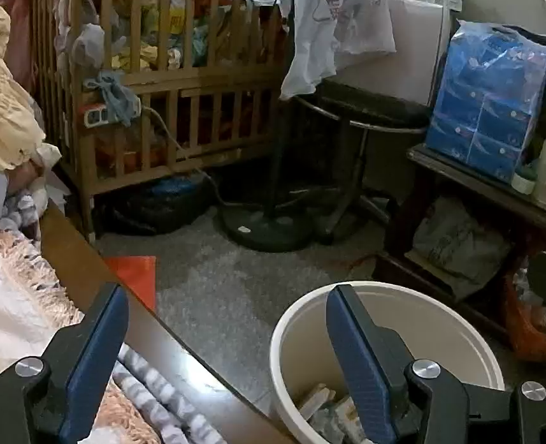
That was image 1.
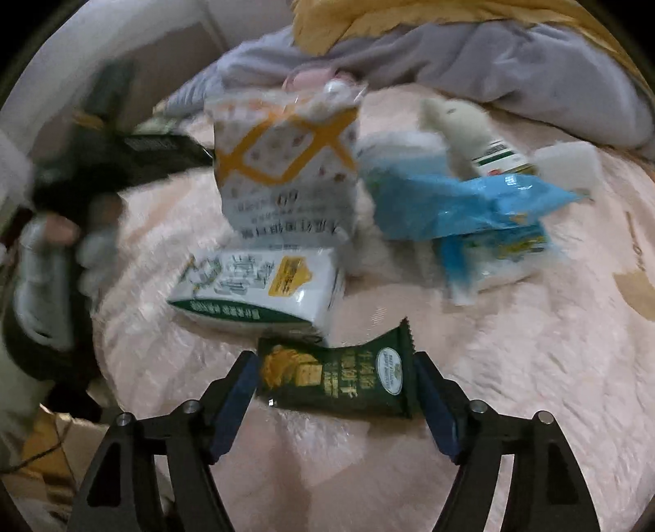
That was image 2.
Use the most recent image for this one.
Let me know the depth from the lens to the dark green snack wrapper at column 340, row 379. It's about 4.5 inches away.
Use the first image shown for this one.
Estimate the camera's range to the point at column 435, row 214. I'd estimate 42.3 inches.
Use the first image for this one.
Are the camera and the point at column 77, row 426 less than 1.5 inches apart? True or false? False
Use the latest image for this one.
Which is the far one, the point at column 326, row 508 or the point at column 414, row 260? The point at column 414, row 260 is further.
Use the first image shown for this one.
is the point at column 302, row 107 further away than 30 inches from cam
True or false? True
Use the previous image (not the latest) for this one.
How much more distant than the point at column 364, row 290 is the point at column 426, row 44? The point at column 426, row 44 is farther by 23.2 inches.
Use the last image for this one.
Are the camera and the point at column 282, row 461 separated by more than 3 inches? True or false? True
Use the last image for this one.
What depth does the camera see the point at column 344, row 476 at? I'd say 3.8 inches.
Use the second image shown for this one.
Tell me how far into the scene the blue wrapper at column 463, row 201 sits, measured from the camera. About 4.2 inches from the camera.
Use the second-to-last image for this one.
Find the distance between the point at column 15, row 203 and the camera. Estimated at 18.4 inches.
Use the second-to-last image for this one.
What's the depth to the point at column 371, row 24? Close to 40.4 inches.
